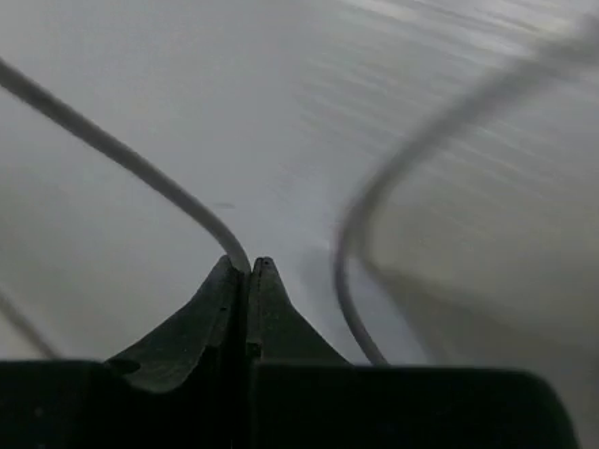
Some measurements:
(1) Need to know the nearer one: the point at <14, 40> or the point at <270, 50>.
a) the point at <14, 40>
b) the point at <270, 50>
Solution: b) the point at <270, 50>
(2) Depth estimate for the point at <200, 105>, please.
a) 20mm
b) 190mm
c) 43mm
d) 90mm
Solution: b) 190mm
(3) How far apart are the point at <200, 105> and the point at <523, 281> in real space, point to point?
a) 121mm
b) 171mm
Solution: a) 121mm
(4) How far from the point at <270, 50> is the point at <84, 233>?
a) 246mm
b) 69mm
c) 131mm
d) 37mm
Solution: c) 131mm
